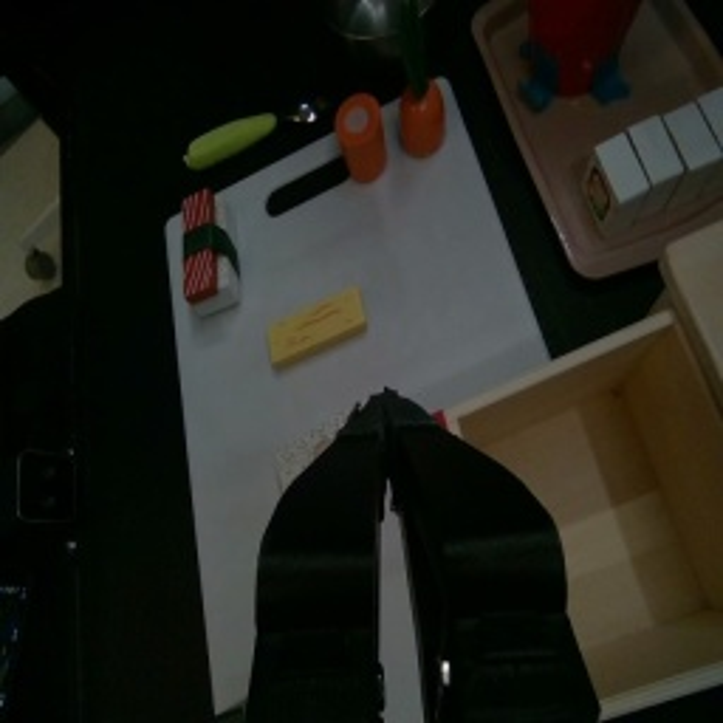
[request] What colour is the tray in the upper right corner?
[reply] The tray is a pale pink or beige colour.
[request] camera to the yellow block at (320,329) distance pls
Answer in cm.
[reply] 33.5 centimeters
[request] What is the distance between the camera and the spot at pixel (329,266) (cm)?
[reply] 36.3 centimeters
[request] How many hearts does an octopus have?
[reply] An octopus has three hearts.
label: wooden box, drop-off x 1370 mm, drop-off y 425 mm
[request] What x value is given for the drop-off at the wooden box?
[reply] The drop-off x value is 1370 mm.
[request] Is the gap between the camera and the white mat at (312,255) smaller than 20 centimeters? Return a boolean.
[reply] false
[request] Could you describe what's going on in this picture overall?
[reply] A black gripper reaches over a dark surface where toy food pieces sit on and around a cutting board. An open wooden box is on the right, and a tray holding a row of blocks and a red object is at the top right.
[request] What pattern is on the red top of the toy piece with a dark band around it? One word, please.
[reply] Striped
